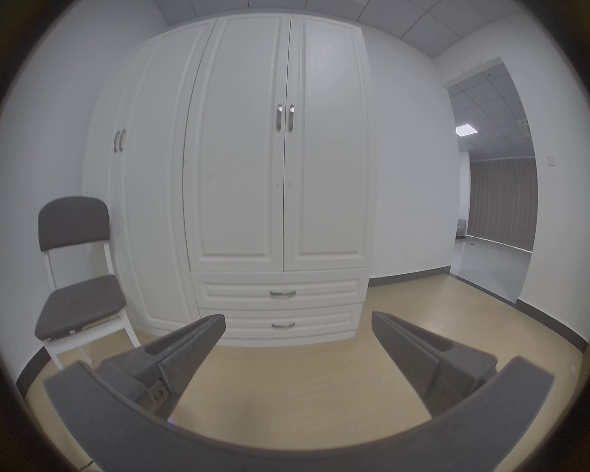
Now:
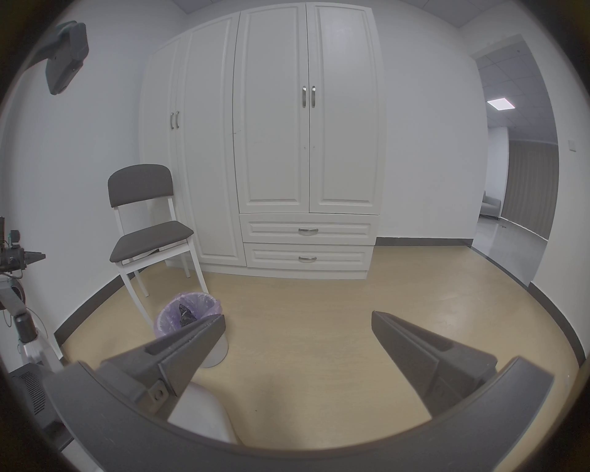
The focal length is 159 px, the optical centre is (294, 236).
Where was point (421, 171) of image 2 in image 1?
[399, 206]
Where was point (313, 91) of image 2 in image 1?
[291, 113]
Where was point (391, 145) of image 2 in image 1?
[370, 180]
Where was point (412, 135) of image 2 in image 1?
[390, 169]
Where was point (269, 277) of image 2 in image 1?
[236, 347]
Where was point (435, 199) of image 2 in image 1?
[414, 234]
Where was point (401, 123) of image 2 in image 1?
[379, 156]
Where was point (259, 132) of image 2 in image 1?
[218, 162]
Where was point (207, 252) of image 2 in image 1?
[155, 315]
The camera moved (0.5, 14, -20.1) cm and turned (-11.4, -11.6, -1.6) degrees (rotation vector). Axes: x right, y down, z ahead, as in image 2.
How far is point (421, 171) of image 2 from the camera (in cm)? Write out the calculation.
Match in image 1: (399, 206)
Lens distortion: too large to triangulate
Depth ≈ 116.0 cm
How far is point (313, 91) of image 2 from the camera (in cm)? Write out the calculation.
Match in image 1: (291, 113)
Lens distortion: too large to triangulate
Depth ≈ 61.2 cm
